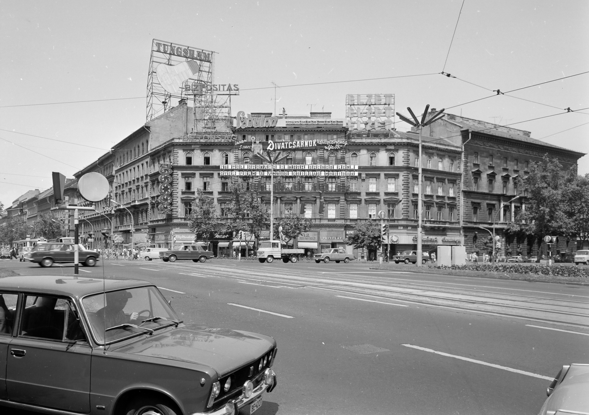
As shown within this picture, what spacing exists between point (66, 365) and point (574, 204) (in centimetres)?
6346

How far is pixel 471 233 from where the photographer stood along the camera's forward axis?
6469 cm

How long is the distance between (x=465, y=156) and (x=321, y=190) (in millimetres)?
20154

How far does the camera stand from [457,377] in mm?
5969

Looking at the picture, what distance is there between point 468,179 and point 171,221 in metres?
38.6

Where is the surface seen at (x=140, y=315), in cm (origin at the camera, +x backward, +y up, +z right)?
(-476, -103, -147)

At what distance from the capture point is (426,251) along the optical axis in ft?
200

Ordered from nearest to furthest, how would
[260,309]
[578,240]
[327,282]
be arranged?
[260,309] < [327,282] < [578,240]

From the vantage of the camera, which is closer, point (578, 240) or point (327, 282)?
point (327, 282)

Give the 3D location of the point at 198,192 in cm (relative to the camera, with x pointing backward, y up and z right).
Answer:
(-6125, 181, -1184)

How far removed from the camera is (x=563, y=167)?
73.9 meters

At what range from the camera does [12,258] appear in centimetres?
5838

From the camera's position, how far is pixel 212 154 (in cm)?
6228

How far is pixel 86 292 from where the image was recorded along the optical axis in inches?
170

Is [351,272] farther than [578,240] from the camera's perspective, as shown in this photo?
No

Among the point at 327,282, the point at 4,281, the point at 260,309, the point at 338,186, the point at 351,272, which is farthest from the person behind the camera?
the point at 338,186

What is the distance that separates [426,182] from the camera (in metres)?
62.0

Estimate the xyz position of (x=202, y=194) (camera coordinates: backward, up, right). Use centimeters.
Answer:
(-5941, 154, -1096)

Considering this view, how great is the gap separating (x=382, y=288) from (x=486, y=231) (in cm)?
5463

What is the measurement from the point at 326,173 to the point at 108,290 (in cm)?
5571

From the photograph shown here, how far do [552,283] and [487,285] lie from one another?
4.80 metres

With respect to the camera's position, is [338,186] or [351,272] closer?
[351,272]

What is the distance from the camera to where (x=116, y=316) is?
14.6ft
